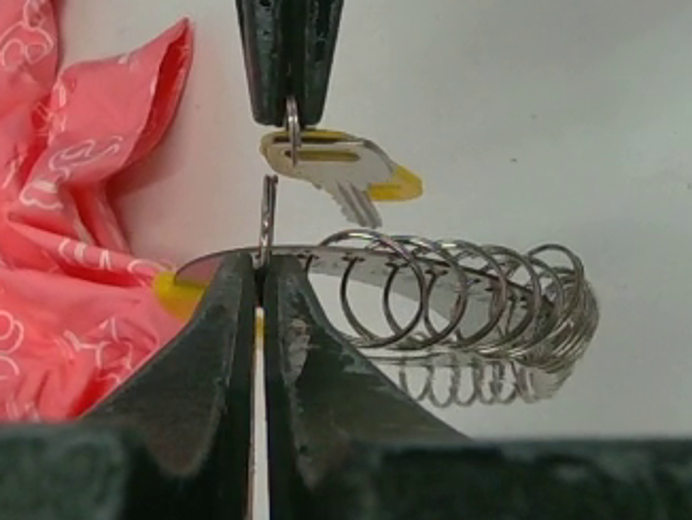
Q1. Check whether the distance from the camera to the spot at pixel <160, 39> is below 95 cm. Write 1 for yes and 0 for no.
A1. 1

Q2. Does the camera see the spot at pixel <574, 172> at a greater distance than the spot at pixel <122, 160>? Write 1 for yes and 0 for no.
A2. 0

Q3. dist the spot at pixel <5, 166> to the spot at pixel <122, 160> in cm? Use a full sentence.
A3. The distance of the spot at pixel <5, 166> from the spot at pixel <122, 160> is about 10.1 cm.

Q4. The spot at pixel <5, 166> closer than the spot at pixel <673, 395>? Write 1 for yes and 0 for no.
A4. 0

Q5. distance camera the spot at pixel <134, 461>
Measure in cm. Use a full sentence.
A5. The depth of the spot at pixel <134, 461> is 3.7 cm.

